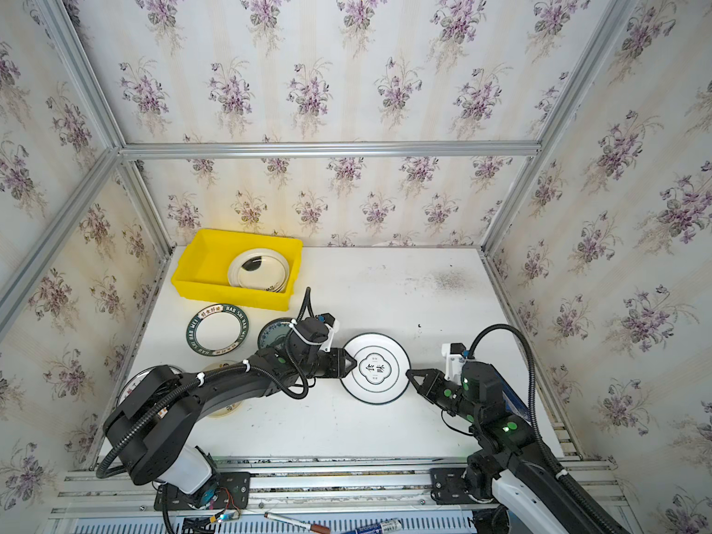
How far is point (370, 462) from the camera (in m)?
0.804
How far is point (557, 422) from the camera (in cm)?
86.9
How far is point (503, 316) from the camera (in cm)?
106.5
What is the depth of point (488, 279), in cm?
118.0
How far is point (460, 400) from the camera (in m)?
0.686
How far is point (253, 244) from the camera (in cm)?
121.3
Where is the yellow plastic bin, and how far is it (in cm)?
(248, 270), 111.4 cm
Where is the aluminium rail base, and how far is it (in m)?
(333, 495), 0.741 m
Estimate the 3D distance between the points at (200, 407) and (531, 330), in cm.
103.1
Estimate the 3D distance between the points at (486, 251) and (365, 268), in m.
0.484
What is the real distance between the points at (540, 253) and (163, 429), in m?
1.093
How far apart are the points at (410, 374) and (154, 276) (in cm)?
92.4
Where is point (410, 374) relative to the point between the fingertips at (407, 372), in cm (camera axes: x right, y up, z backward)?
0.4, -0.2, 1.3
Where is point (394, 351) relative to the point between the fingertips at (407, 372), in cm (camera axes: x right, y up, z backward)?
-2.4, 4.3, -3.5
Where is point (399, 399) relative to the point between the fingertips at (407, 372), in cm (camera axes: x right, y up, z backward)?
-2.8, -5.3, 3.8
